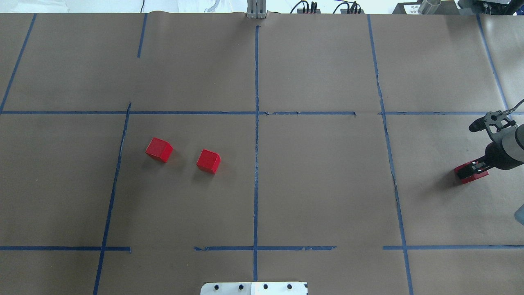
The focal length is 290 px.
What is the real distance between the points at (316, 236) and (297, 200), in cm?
10.7
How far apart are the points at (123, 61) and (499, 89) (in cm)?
124.3
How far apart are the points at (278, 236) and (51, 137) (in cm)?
73.4
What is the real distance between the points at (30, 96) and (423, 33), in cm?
133.2
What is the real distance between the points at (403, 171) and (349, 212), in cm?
20.4
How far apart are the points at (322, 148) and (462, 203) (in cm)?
41.3
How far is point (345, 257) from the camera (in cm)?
75.4
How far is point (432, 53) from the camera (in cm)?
98.3
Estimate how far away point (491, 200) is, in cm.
80.9
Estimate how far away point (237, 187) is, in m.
0.818
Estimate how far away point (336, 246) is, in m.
0.760
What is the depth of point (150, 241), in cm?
76.0
